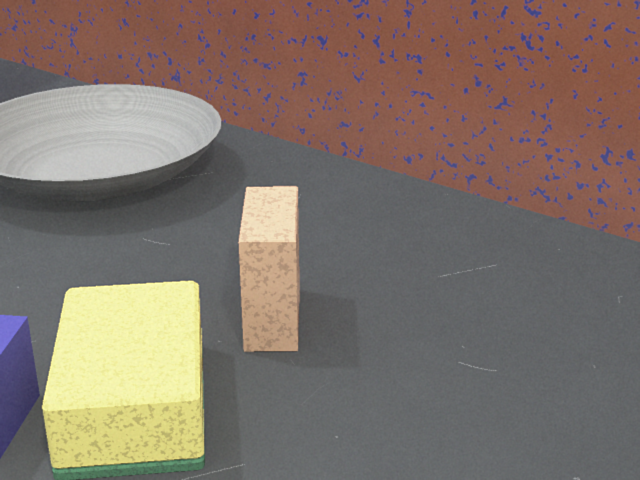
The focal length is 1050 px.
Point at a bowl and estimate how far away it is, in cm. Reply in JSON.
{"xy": [101, 140], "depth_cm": 80.3}
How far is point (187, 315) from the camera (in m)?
0.508
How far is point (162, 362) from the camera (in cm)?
47.2
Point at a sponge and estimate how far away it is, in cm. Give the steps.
Location: (127, 382)
Edge pixels: (47, 385), (202, 376)
Span in pixels = √((202 − 47)² + (385 − 376)²) = 155 px
Actual span ≈ 6.8 cm
Depth = focal length × actual span / span in pixels = 1050 × 6.8 / 155 = 46.1 cm
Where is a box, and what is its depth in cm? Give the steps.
Location: (270, 269)
Edge pixels: (268, 187), (270, 351)
Span in pixels = √((270 − 268)² + (351 − 187)²) = 164 px
Actual span ≈ 9.0 cm
Depth = focal length × actual span / span in pixels = 1050 × 9.0 / 164 = 57.6 cm
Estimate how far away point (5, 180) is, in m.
0.674
